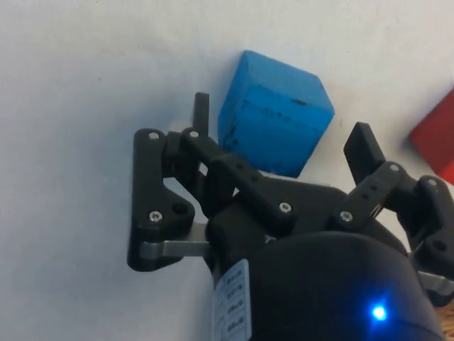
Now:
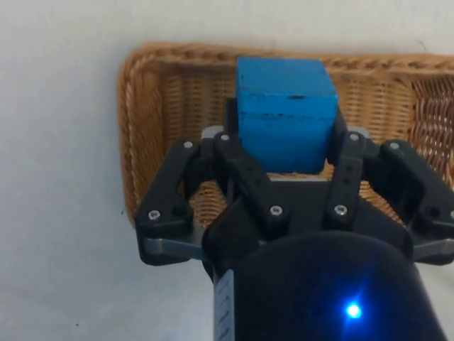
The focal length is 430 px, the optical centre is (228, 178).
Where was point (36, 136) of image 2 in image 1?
[120, 306]
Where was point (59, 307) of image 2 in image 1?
out of view
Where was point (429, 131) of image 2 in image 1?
out of view
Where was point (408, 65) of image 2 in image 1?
out of view
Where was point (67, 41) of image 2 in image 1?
hidden
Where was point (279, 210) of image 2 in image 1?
moved
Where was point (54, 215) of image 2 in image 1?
out of view
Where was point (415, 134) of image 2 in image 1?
out of view
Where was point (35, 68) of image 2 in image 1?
hidden
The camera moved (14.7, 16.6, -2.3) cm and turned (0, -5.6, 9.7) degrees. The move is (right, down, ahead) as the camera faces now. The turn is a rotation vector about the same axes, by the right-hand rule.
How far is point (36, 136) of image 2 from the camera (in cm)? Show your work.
Match in image 1: (120, 306)
Lens distortion: small
Without the rotation = (120, 306) rotated by (0, 5.6, -9.7) degrees = (186, 316)
Parallax in y = 316 - 136 = 180 px
Pixels from centre = 316 - 178 = 138 px
Depth = (focal length * move down - pixels from centre * move ahead) / parallax = (430 * 16.6 - 138 * (-2.3)) / 180 = (7138 - (-317.4)) / 180 = 7455.4 / 180 = 41.4 cm
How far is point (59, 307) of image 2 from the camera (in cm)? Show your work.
Match in image 1: out of view, so can't triangulate
Depth ~ 55.9 cm
